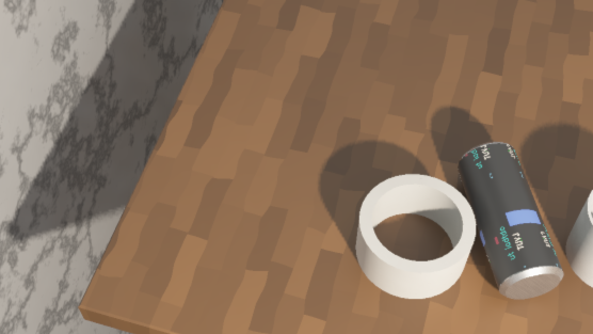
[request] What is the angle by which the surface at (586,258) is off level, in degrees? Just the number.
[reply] 88
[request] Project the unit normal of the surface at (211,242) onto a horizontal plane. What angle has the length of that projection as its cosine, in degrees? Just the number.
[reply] 90
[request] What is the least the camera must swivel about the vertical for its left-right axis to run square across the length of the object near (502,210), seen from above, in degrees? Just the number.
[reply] 10
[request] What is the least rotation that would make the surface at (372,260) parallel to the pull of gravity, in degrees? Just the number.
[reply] 1
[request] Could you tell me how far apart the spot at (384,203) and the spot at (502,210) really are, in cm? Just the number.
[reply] 10.0
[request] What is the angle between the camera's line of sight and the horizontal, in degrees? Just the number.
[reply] 55
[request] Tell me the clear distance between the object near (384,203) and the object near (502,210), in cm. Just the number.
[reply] 0.8
